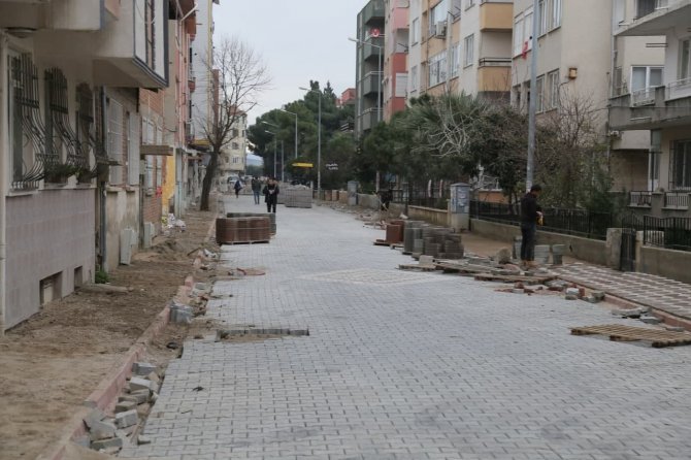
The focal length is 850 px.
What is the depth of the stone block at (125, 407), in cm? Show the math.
Endpoints: (115, 408), (137, 404)
True size ~ 18.2 cm
Apparent size = sqrt((137 - 115)**2 + (408 - 404)**2) = 22 px
Distance = focal length * true size / apparent size = 850 * 18.2 / 22 = 703.2 cm
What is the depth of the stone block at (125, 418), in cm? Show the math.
Endpoints: (115, 421), (138, 416)
True size ~ 18.1 cm
Apparent size = sqrt((138 - 115)**2 + (421 - 416)**2) = 24 px
Distance = focal length * true size / apparent size = 850 * 18.1 / 24 = 641.0 cm
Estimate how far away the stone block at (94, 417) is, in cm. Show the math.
Endpoints: (90, 408), (90, 429)
True size ~ 14.9 cm
Apparent size = 429 - 408 = 21 px
Distance = focal length * true size / apparent size = 850 * 14.9 / 21 = 603.1 cm
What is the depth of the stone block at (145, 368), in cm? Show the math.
Endpoints: (132, 367), (156, 369)
True size ~ 22.7 cm
Apparent size = sqrt((156 - 132)**2 + (369 - 367)**2) = 24 px
Distance = focal length * true size / apparent size = 850 * 22.7 / 24 = 804.0 cm
